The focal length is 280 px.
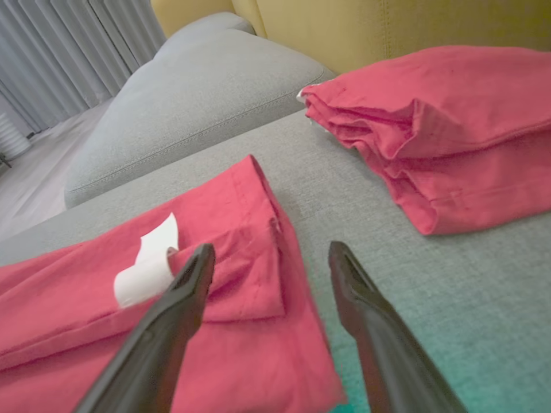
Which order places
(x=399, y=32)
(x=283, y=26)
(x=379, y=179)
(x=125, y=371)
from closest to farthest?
(x=125, y=371) → (x=379, y=179) → (x=399, y=32) → (x=283, y=26)

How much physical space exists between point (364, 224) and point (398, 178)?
3.2 cm

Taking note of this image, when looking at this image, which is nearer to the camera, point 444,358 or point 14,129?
point 444,358

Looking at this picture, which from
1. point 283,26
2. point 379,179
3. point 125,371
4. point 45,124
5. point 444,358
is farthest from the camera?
point 45,124

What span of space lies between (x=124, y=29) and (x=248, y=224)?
3.626 m

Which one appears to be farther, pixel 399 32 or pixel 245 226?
pixel 399 32

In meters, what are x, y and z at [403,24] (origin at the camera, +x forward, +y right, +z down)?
(0.394, 0.170, -0.243)

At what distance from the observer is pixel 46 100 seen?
3.070 m

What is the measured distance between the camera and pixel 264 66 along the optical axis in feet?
1.807

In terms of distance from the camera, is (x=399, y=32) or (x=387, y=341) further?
(x=399, y=32)

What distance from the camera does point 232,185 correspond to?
0.169 meters

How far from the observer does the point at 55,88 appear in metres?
3.035

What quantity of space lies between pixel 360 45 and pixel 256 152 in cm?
31.7

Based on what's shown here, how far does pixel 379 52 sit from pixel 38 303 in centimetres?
48.7

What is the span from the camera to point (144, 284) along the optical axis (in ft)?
0.373

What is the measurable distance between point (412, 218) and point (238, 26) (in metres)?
1.607

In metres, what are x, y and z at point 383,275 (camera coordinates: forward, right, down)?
(0.121, 0.046, 0.030)

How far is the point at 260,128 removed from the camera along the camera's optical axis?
1.001ft

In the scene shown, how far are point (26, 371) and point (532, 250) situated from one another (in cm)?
22.9

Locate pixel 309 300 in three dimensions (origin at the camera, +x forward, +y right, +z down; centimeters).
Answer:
(11.1, 1.4, 3.8)

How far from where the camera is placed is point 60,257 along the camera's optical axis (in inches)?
6.21

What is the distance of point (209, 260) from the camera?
9.6 cm

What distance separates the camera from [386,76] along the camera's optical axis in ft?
0.599
